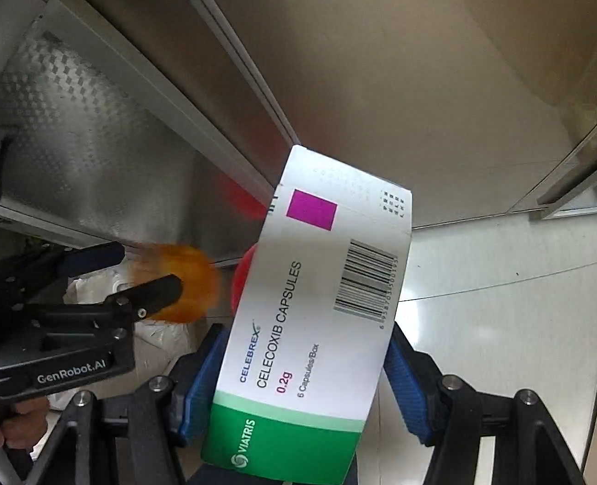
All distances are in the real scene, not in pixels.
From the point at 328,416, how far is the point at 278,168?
0.789 ft

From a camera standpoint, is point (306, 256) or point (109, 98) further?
point (109, 98)

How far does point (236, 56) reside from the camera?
13.7 cm

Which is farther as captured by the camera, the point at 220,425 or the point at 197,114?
the point at 197,114

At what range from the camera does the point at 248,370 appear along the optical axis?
85mm

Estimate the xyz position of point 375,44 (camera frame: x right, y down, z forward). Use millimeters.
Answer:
(45, -120, 133)

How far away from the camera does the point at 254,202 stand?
366 mm

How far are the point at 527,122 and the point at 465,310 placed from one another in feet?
1.535

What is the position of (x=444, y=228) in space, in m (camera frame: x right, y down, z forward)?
(0.341, -0.035, 0.591)

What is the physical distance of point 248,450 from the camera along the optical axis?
0.076 meters

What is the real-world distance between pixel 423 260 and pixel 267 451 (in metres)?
0.593

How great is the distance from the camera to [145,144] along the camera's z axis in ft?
0.664

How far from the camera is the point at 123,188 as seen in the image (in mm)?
265

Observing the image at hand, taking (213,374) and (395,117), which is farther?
(395,117)

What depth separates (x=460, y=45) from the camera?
4.83 inches

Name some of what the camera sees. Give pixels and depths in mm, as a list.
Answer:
- medicine box (312,322): 94 mm

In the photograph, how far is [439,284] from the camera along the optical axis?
569mm

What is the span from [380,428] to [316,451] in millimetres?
600
